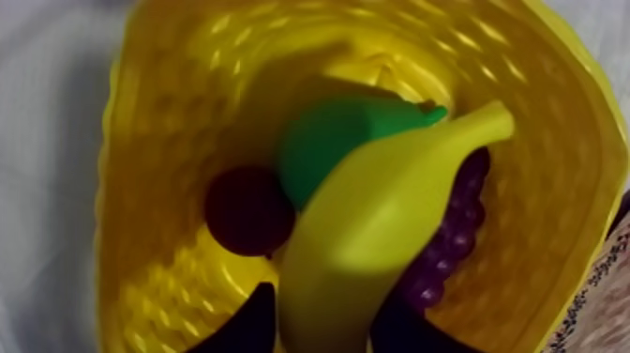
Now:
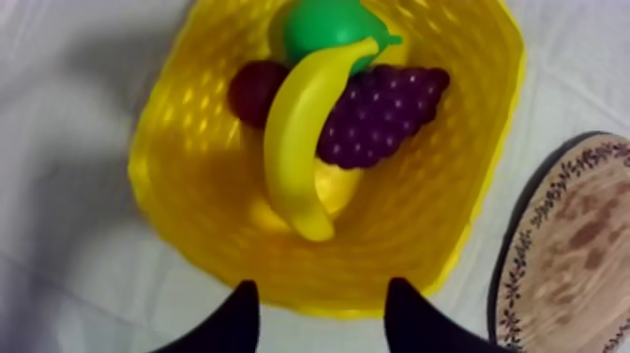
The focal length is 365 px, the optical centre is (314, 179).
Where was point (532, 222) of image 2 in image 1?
[590, 282]
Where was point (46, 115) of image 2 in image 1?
[35, 210]
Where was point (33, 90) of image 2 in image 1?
[14, 184]
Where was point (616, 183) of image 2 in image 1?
out of view
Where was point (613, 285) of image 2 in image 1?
out of view
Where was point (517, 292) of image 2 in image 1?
[564, 345]
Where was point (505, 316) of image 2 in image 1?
out of view
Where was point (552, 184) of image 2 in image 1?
[619, 239]
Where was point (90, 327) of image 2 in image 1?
out of view
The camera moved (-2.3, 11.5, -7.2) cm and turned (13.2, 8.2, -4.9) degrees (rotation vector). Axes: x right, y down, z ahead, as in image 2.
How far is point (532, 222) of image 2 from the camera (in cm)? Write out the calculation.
In image 1: (590, 282)
Lens distortion: too large to triangulate
Depth ≈ 30.1 cm
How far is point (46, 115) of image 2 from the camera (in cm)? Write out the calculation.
In image 1: (35, 210)
Lens distortion: too large to triangulate
Depth ≈ 26.8 cm
